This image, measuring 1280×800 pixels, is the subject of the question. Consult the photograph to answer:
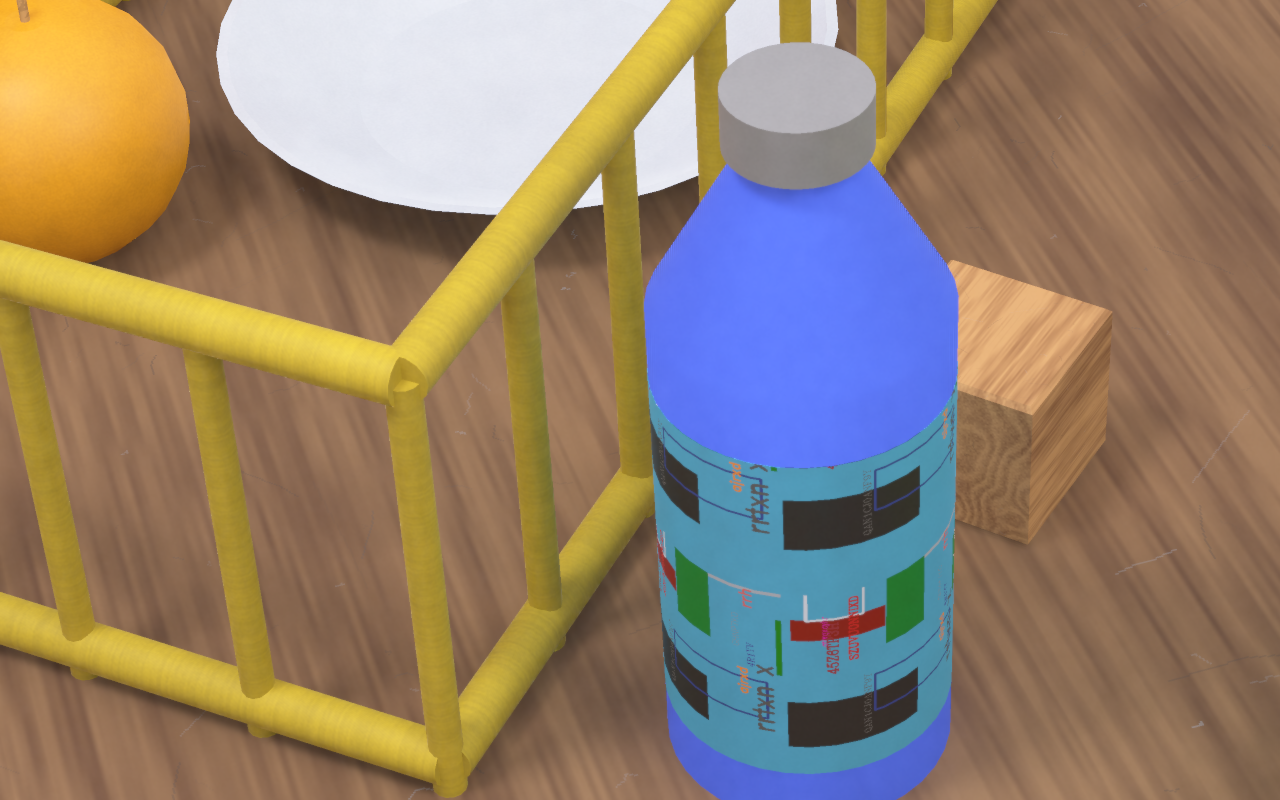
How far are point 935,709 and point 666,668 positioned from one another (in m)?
0.059

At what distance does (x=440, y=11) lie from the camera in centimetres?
96.4

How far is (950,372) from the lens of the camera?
669 millimetres

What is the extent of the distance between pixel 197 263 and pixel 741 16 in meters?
0.171

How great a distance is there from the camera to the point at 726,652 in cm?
69.9

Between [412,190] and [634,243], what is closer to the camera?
[634,243]

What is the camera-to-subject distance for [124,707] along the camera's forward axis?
2.496 feet

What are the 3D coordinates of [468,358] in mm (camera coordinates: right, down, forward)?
(-43, -10, 850)

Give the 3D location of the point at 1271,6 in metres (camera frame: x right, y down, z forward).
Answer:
(0.179, -0.111, 0.953)

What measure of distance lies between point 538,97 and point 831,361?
299 mm

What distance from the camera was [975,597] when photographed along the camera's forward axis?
2.543ft

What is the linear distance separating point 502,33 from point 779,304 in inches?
12.88

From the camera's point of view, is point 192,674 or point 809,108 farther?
point 192,674

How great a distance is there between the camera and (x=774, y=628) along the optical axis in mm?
688

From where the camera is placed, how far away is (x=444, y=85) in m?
0.935

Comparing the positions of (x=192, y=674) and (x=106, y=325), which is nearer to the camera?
(x=106, y=325)

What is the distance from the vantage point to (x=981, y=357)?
0.775m
